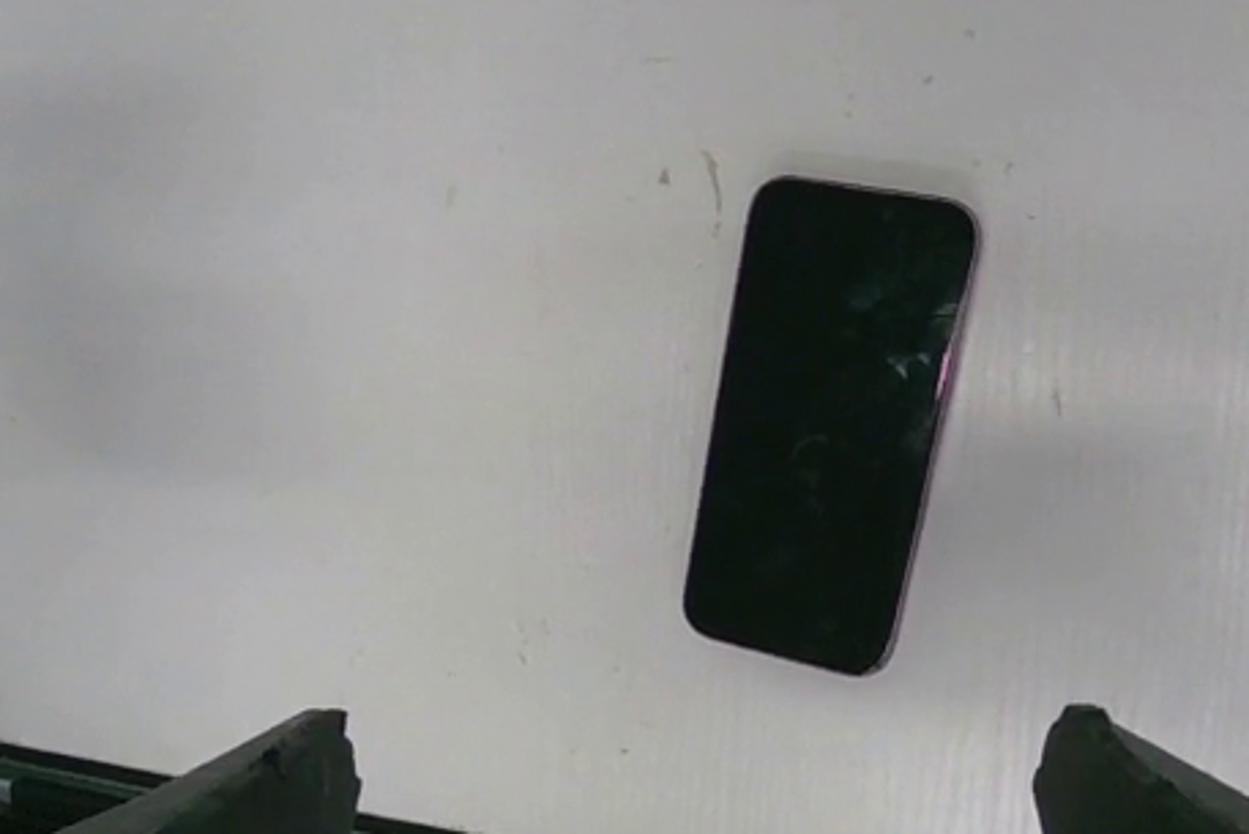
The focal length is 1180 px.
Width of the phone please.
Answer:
7.0cm
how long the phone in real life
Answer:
14.5cm
